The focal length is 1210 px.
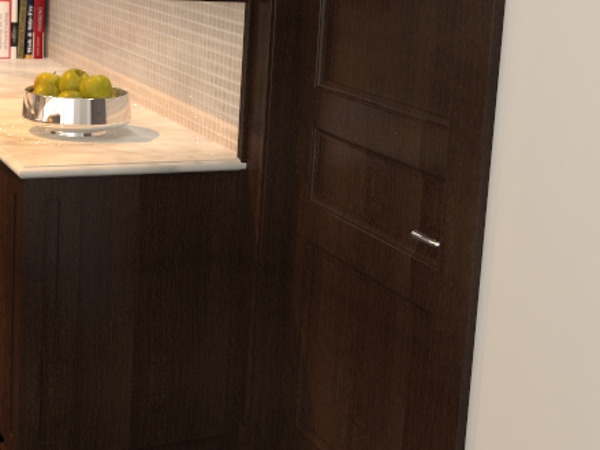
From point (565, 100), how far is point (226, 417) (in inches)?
69.2

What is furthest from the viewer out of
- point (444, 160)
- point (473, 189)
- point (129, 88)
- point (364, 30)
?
point (129, 88)

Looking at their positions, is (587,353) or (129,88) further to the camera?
(129,88)

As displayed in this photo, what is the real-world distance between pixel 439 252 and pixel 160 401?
1.24 m

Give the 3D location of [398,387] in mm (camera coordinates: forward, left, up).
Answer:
(2857, -232, -379)

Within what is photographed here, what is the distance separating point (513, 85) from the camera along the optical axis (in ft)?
7.29

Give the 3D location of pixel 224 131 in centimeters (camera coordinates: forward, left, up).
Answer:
(347, 22, 27)

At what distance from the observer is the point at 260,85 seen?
3.22 m

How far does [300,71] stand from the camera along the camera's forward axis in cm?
319

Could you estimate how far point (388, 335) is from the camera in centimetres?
288

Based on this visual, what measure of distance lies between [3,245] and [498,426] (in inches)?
62.9

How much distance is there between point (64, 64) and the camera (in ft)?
16.2

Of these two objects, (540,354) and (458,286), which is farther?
(458,286)

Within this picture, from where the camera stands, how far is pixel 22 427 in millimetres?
3253

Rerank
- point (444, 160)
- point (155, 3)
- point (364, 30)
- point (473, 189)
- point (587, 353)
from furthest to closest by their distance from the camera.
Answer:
point (155, 3), point (364, 30), point (444, 160), point (473, 189), point (587, 353)

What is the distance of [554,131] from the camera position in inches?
83.6

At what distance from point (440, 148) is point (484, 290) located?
1.27ft

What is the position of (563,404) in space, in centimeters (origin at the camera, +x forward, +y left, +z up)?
(215, -47, -32)

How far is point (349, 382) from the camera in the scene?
3076 mm

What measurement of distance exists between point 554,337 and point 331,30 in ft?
3.90

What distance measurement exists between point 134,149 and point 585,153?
1625 millimetres

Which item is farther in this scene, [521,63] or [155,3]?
[155,3]

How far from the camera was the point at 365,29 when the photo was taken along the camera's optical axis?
2.90 m
